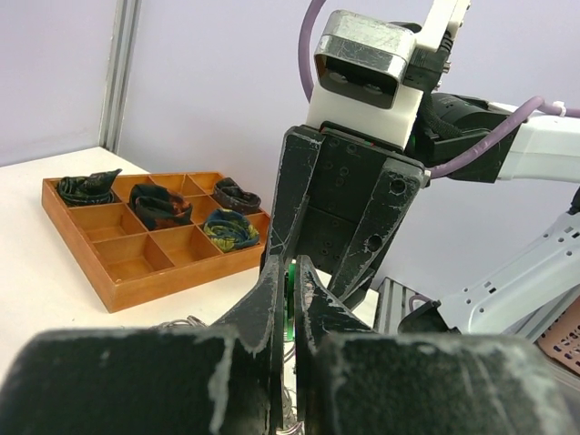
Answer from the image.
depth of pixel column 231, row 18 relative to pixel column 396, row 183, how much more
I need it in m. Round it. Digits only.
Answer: 0.50
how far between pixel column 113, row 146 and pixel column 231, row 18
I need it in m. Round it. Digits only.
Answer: 0.42
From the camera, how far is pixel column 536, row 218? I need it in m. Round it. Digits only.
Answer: 0.65
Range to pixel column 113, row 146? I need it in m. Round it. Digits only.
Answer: 0.87
